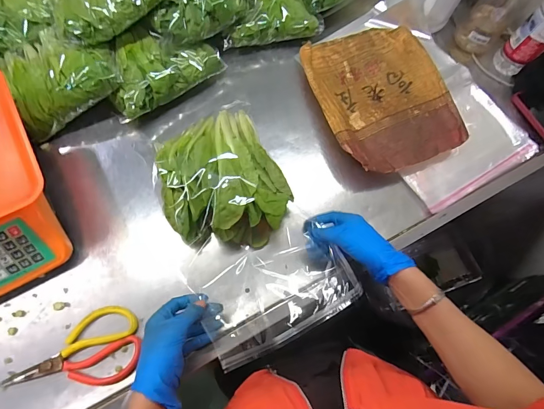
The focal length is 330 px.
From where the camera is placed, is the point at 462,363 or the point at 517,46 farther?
the point at 517,46

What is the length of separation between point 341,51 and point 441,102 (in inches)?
8.36

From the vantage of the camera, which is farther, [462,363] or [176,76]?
[176,76]

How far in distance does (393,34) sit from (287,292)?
549 millimetres

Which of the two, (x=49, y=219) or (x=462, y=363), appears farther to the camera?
(x=49, y=219)

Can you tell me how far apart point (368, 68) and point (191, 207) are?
17.51 inches

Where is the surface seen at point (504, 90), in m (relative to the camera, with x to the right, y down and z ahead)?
(0.476, -0.233, 0.673)

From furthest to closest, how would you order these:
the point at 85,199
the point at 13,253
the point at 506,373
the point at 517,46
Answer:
1. the point at 517,46
2. the point at 85,199
3. the point at 13,253
4. the point at 506,373

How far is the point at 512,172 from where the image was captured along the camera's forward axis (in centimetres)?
58.4

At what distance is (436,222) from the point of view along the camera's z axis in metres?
0.537

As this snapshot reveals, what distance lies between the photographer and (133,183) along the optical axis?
54.8 centimetres

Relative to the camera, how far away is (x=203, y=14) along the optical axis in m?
0.553

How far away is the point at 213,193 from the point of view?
0.464 metres

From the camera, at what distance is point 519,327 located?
0.710 m

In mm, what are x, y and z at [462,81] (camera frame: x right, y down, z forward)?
(374, -240, 645)

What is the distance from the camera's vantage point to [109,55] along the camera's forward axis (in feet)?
1.723

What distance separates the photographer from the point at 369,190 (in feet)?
1.882

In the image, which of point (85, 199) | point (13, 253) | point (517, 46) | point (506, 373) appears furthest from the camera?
point (517, 46)

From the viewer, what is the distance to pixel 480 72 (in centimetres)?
68.6

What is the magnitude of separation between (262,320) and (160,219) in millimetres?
226

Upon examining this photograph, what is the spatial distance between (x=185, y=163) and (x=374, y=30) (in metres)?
0.489

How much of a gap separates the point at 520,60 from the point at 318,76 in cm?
40.2

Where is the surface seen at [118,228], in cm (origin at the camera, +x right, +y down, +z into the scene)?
(-24.4, 3.7, 52.2)
